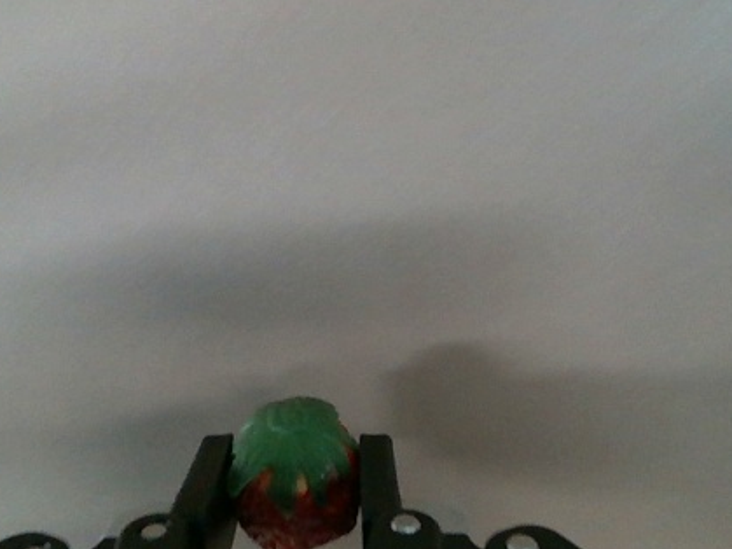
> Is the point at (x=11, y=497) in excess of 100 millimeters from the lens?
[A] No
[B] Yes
[B] Yes
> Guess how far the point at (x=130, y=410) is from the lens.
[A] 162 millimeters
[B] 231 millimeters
[B] 231 millimeters
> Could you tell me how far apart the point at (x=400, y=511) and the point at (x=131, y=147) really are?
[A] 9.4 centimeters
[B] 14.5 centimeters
[B] 14.5 centimeters
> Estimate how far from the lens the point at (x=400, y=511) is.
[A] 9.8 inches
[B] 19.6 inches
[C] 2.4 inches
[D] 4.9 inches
[D] 4.9 inches
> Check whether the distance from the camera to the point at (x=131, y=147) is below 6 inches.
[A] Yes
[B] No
[B] No
